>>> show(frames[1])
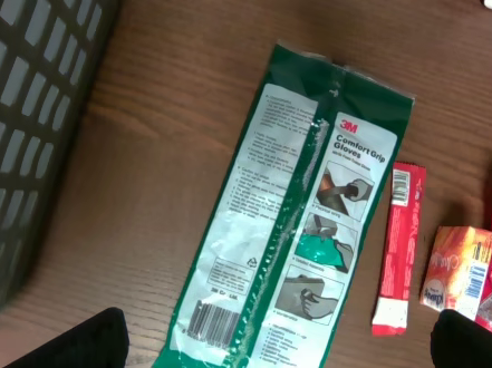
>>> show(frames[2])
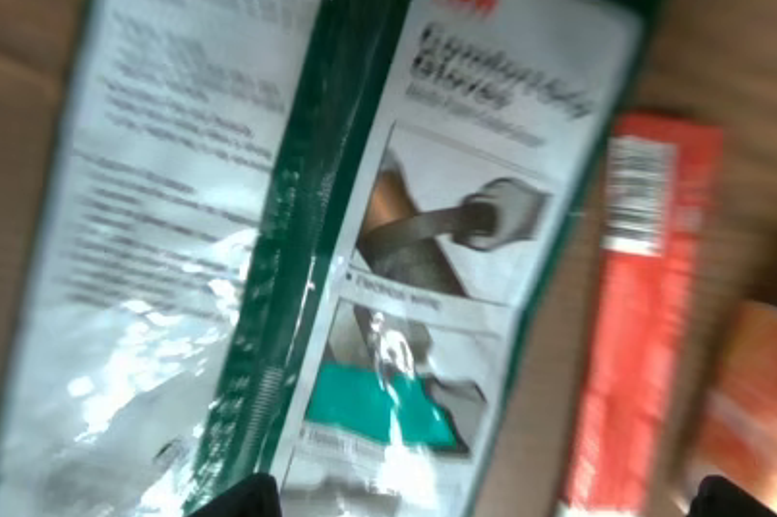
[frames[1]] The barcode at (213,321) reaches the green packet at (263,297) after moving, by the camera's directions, 4.1 cm to the right, 1.9 cm up and 0.5 cm forward.
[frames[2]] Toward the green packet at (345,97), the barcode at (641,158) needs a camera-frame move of 8.0 cm to the left, 1.0 cm up and 2.6 cm back.
